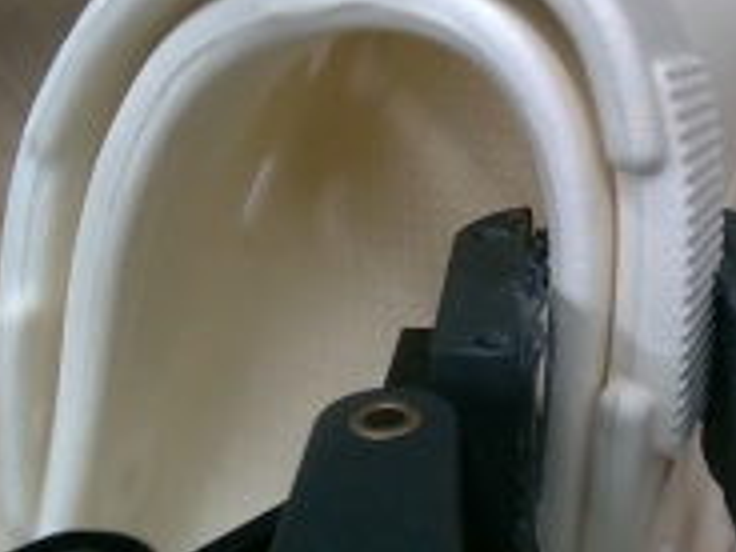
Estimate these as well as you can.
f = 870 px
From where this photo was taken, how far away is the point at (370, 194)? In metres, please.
0.163 metres
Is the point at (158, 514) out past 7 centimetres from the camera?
yes
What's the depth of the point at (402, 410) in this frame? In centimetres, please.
7.3 centimetres
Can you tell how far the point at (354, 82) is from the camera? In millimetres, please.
150 millimetres
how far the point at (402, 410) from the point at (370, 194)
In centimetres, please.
9.4 centimetres
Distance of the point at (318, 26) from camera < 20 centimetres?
yes
